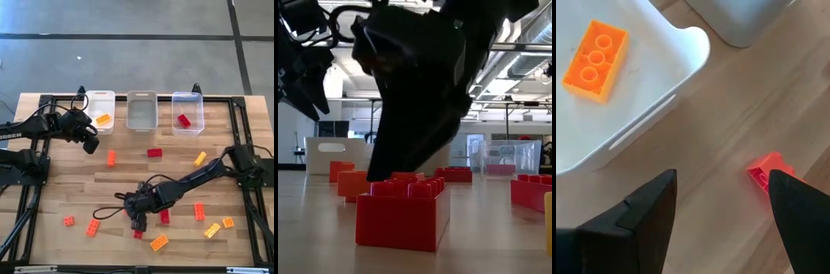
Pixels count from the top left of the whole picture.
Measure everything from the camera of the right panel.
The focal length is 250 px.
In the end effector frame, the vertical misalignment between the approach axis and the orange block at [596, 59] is 4.9 centimeters up.
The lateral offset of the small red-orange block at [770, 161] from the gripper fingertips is 4.5 centimeters right.
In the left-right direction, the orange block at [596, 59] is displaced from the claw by 10.2 centimeters left.
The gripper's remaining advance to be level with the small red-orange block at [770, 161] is 9.5 centimeters.
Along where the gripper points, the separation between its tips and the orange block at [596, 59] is 12.1 centimeters.
